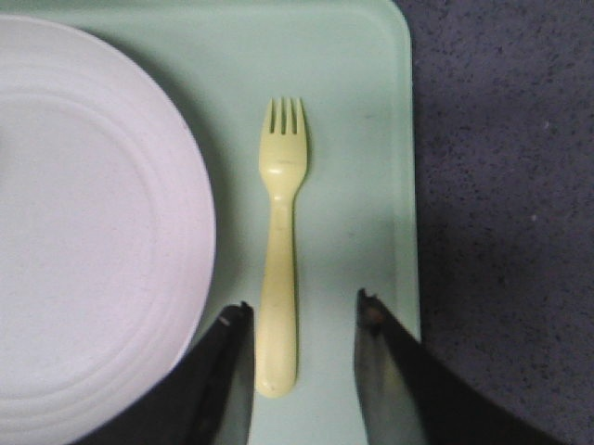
Operator: To make the centring error on the plate seen at (108,212) worse, should the camera be rotated left or right?
Robot: Right
Operator: Which direction, left or right, would you tug the plate seen at (108,212) to get it nearer the middle of the image?
Robot: Right
